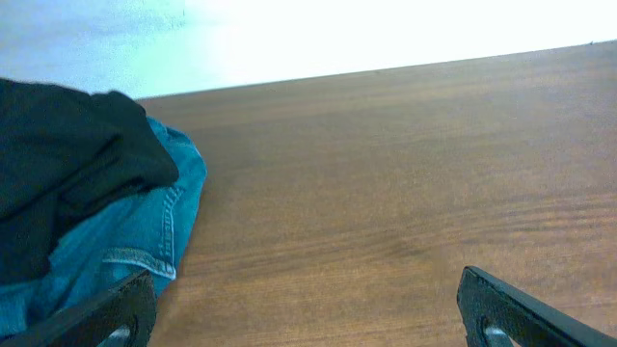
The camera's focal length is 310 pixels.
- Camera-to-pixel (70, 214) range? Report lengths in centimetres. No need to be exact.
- About 24 cm
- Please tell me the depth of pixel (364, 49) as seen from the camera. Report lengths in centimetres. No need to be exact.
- About 58 cm
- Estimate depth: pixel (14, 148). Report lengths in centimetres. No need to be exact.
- About 20 cm
